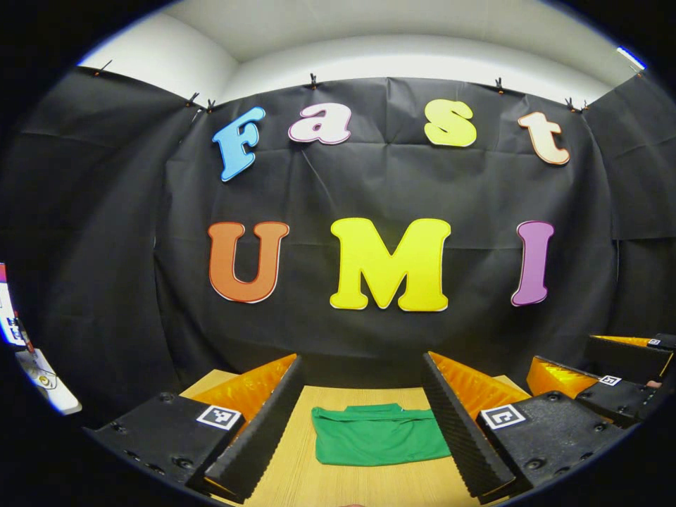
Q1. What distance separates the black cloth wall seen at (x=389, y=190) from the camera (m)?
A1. About 0.608 meters.

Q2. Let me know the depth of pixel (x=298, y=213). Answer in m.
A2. About 0.650 meters.

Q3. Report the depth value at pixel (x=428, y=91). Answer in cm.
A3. About 57.9 centimeters.

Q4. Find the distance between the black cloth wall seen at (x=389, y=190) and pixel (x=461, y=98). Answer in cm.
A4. About 55.4 centimeters.

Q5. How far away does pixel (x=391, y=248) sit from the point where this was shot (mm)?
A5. About 609 millimeters.

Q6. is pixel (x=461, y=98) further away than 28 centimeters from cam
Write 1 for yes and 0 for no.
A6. 1

